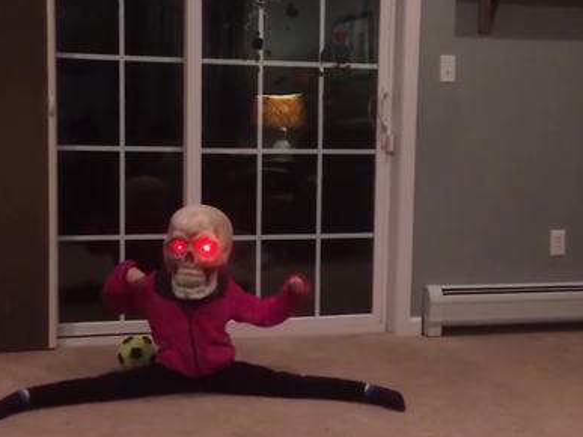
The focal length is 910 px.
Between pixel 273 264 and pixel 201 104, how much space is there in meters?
0.76

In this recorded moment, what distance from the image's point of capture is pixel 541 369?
3388 mm

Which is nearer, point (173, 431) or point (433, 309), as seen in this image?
point (173, 431)

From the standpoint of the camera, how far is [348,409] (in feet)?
9.37

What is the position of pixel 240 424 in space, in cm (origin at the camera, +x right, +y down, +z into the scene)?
(-15, 61, 270)

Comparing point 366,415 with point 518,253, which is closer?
point 366,415

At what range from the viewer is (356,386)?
9.58ft

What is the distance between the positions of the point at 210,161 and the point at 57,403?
4.31 feet

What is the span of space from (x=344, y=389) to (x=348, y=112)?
1.43m

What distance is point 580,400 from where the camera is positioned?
3027mm

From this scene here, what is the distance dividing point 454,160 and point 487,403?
4.18ft

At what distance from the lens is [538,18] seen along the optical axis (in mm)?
3940

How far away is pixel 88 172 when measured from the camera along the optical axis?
368 centimetres

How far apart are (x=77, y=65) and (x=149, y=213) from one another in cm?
66

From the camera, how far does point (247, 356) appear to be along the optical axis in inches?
138

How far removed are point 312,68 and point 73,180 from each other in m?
1.10

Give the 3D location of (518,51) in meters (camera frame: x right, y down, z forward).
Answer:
(0.98, -0.72, 3.93)

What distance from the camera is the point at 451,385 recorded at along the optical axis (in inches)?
125

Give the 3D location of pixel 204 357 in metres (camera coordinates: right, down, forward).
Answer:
(-0.28, 0.45, 2.95)

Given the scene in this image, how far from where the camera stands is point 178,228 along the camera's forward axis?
2905mm
